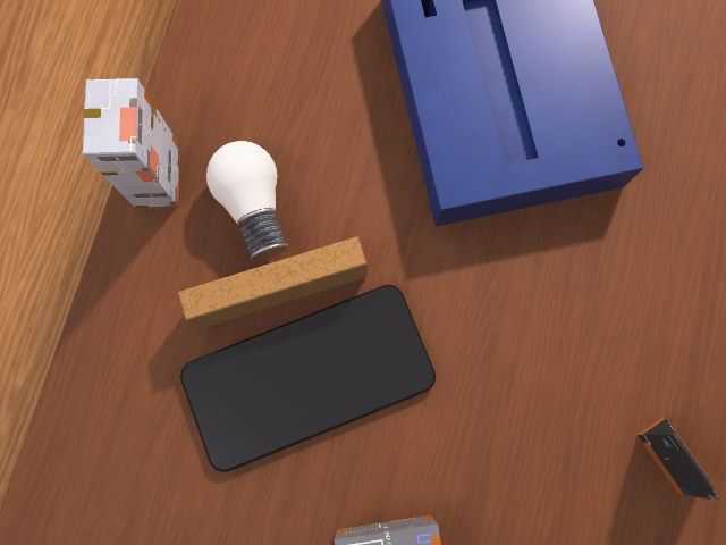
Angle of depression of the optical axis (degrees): 78 deg
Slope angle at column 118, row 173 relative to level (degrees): 90 deg
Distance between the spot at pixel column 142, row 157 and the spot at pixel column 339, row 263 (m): 0.13 m
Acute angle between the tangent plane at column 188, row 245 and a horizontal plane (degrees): 0 deg
